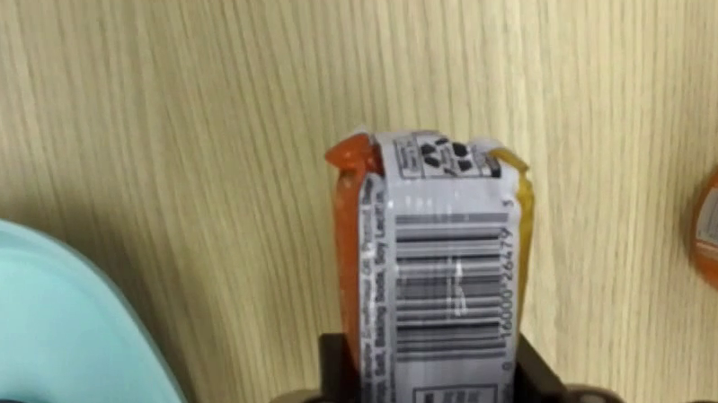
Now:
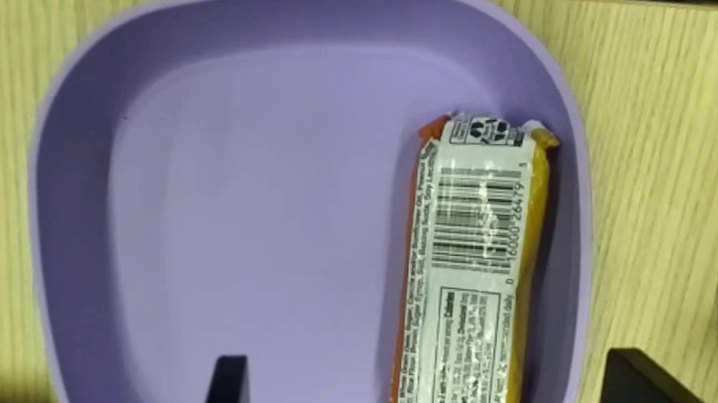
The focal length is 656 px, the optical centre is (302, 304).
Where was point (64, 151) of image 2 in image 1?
out of view
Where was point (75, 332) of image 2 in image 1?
out of view
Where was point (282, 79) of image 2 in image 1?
out of view
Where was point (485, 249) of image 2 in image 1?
moved
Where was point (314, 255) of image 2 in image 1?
out of view
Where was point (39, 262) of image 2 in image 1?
out of view
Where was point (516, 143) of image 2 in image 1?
moved
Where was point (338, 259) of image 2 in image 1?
out of view
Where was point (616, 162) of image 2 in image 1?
out of view
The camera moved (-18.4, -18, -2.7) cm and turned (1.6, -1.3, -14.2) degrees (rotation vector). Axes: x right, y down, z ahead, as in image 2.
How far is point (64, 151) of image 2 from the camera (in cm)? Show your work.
In image 1: out of view, so can't triangulate
Depth by eye ≈ 22.7 cm
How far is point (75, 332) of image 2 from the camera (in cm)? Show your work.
In image 1: out of view, so can't triangulate
Depth by eye ≈ 24.1 cm
